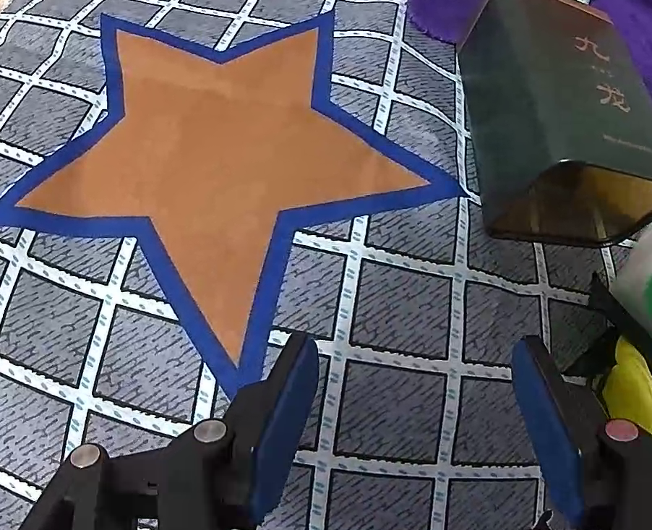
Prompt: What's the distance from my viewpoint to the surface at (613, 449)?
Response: 63 millimetres

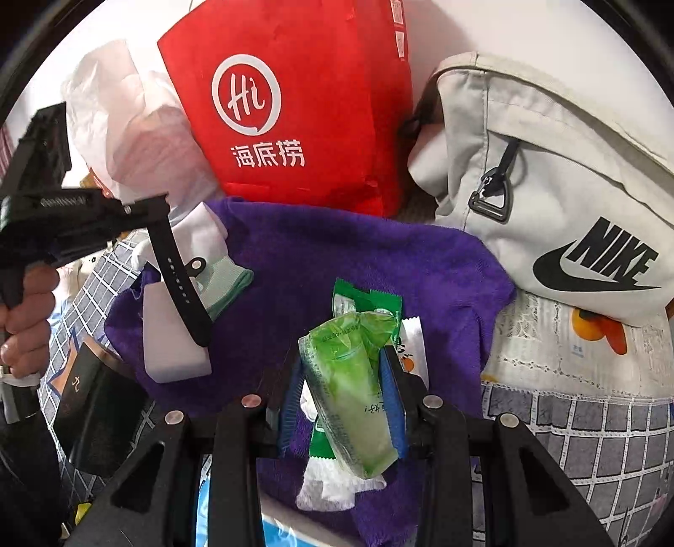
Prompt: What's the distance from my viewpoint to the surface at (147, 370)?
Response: 146 millimetres

